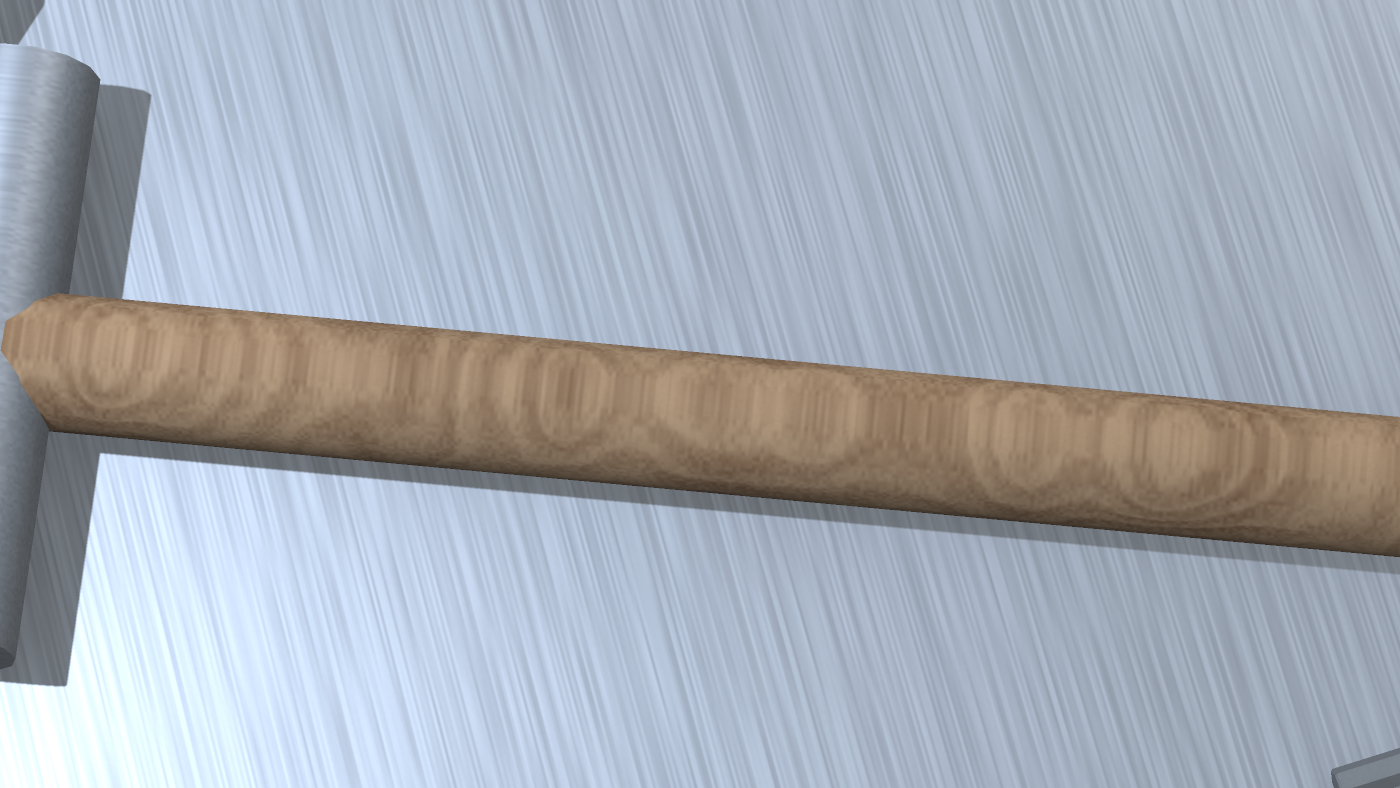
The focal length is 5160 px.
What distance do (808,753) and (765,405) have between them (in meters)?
0.062

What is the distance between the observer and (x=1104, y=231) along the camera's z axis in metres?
0.946

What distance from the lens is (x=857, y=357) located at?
93.9 cm

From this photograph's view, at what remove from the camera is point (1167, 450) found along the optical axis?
90.6 cm

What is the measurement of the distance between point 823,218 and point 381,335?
0.088 meters

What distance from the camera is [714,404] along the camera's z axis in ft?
2.983

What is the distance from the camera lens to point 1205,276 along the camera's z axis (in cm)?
94.3

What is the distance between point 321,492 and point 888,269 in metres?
0.111

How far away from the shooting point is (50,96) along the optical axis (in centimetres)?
92.9

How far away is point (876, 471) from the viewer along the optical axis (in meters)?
0.909

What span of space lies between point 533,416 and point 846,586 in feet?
0.214

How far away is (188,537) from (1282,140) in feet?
0.700

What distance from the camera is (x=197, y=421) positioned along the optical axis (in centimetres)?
91.5

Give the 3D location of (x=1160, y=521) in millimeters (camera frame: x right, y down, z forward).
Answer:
(81, 22, 911)

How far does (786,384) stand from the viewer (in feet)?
2.990

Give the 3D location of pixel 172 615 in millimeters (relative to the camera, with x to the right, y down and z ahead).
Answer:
(-94, 40, 924)

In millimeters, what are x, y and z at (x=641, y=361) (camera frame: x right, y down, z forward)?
(-10, -6, 914)
